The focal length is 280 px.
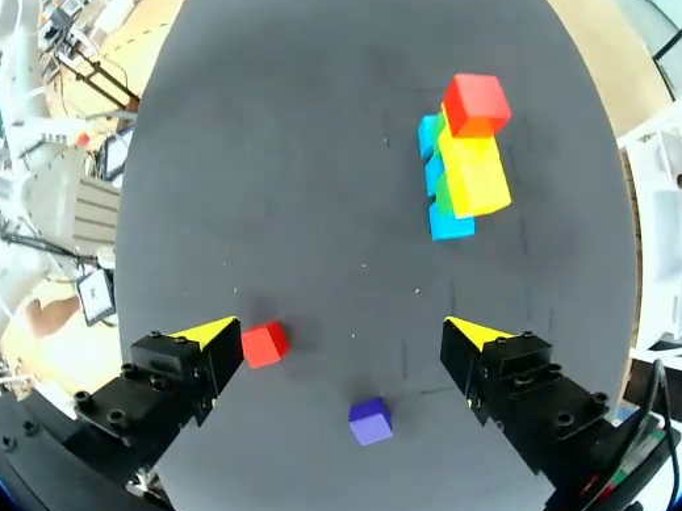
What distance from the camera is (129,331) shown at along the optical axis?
264 millimetres

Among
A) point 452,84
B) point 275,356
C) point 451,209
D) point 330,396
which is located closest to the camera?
point 452,84

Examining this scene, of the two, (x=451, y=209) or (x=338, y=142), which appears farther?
(x=338, y=142)

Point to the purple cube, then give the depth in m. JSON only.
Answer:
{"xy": [371, 419], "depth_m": 0.205}

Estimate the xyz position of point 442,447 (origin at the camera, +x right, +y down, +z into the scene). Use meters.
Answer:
(0.102, 0.206, 0.227)

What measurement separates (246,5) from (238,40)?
88 millimetres

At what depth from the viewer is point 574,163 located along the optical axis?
22.1cm

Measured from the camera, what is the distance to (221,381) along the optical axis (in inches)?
3.44

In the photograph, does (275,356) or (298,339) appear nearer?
(275,356)

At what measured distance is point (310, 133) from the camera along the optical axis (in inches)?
9.89

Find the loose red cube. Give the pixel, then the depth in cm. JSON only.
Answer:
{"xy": [264, 343], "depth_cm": 21.5}

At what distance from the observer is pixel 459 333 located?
0.309 ft

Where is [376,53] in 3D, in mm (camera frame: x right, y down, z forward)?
(38, -225, 249)

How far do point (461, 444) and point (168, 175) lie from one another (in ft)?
1.437

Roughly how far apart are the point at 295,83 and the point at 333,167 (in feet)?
0.369

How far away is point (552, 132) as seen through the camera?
22.5cm

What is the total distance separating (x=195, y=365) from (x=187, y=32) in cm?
47.8

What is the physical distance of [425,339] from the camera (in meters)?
0.234

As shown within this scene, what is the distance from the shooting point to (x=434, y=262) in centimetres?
23.6
